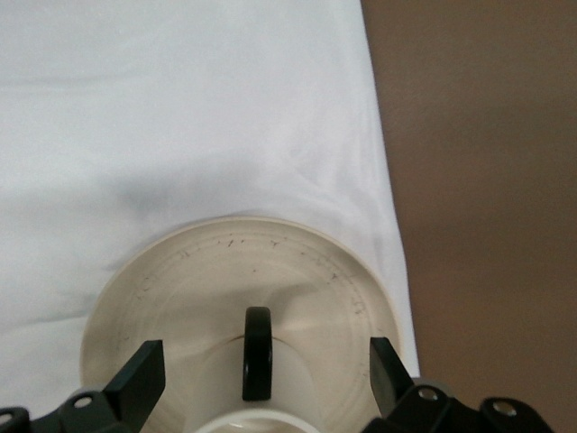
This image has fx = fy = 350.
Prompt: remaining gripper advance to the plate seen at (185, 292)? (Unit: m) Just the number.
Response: 0.090

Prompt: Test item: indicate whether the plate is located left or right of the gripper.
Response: left

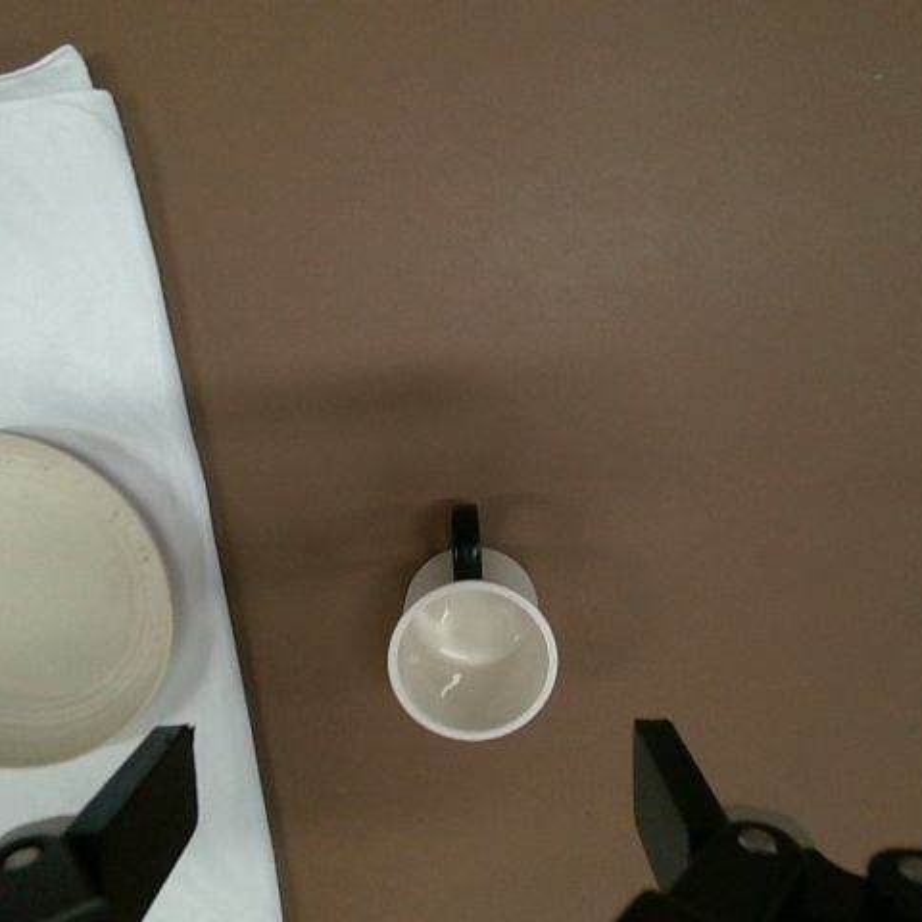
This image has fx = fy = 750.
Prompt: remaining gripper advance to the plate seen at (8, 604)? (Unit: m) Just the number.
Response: 0.320

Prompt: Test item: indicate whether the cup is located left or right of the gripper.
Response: right

